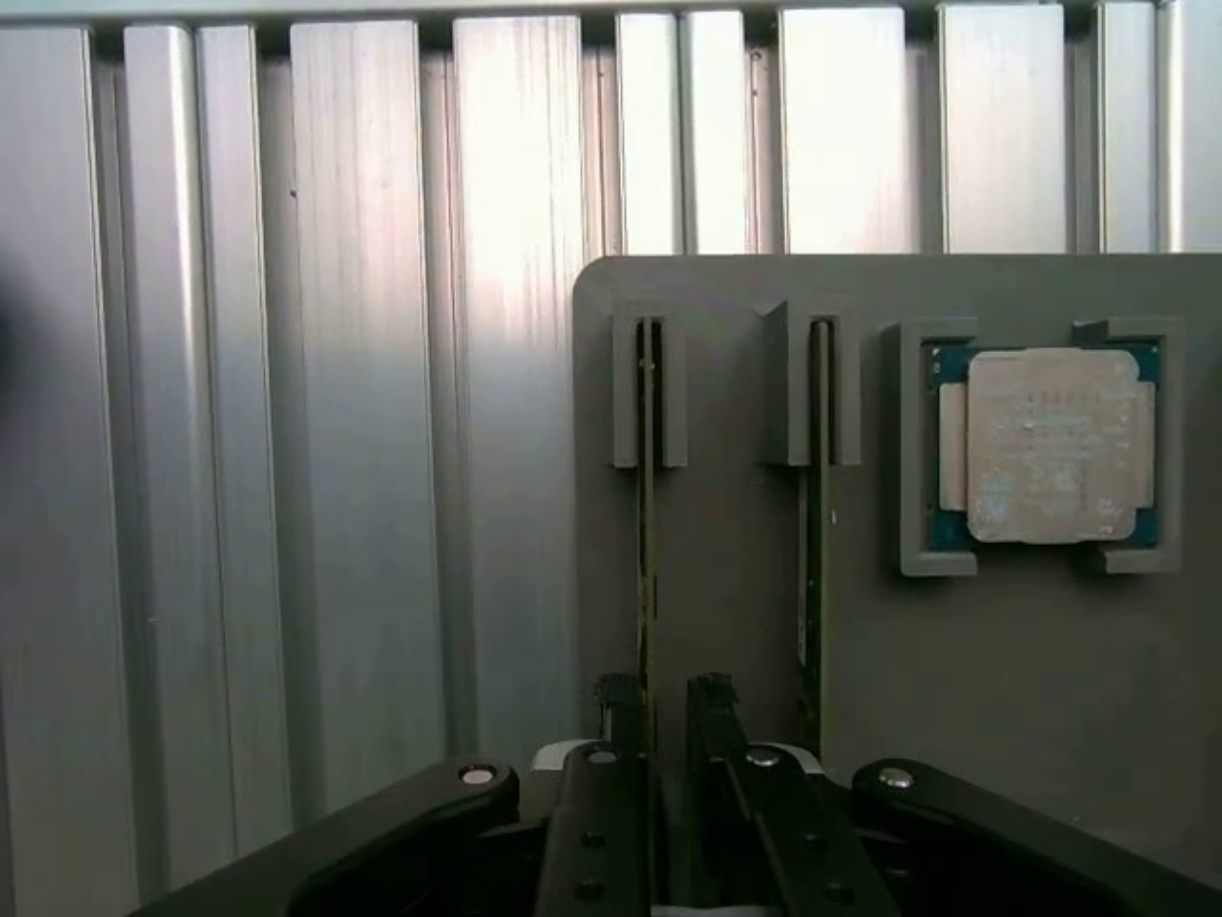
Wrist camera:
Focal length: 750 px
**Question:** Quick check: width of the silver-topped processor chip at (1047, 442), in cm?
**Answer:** 4.5

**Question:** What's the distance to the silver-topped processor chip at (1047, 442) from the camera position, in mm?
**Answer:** 166

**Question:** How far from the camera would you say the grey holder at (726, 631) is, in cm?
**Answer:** 18.0

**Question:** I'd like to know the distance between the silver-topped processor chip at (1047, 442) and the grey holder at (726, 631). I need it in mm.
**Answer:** 84

